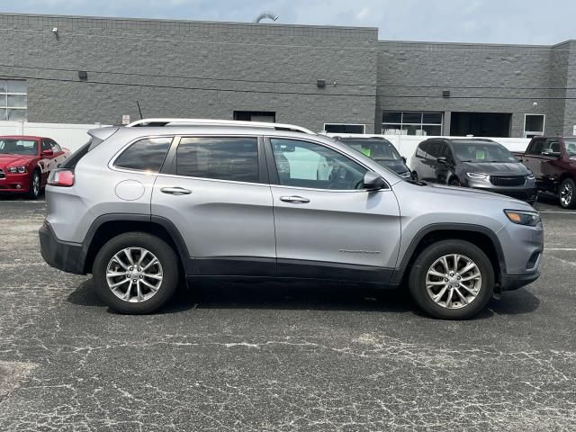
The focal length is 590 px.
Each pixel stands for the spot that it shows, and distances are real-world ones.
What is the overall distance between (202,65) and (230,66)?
133 centimetres

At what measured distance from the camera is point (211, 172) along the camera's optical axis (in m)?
5.43

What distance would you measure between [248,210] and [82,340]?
1.77 meters

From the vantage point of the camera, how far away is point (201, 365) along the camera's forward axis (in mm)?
4289

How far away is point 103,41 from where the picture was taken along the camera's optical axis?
26719mm

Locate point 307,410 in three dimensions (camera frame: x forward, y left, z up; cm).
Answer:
(362, -12, -121)

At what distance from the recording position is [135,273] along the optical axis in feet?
17.6

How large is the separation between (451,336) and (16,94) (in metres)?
26.8

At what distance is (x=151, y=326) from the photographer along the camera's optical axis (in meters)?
5.16

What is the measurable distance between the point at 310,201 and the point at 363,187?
513 millimetres

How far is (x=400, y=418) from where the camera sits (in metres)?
3.55

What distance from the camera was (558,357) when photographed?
15.0ft

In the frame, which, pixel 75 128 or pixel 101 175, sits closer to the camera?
pixel 101 175

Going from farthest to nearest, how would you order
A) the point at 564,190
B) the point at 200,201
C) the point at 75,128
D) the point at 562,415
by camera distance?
1. the point at 75,128
2. the point at 564,190
3. the point at 200,201
4. the point at 562,415

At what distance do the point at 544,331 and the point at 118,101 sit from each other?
81.7 ft

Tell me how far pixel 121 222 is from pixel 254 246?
125 cm

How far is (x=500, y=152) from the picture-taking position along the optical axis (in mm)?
14234

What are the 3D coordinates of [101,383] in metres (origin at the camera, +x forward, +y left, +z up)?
(3.96, 1.26, -1.13)

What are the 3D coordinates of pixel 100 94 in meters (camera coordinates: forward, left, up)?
(26.97, 8.64, 5.57)

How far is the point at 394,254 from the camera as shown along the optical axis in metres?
5.33

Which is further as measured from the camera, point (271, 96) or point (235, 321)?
point (271, 96)

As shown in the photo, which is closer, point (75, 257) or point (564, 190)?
point (75, 257)

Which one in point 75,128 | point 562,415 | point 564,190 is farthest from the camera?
point 75,128
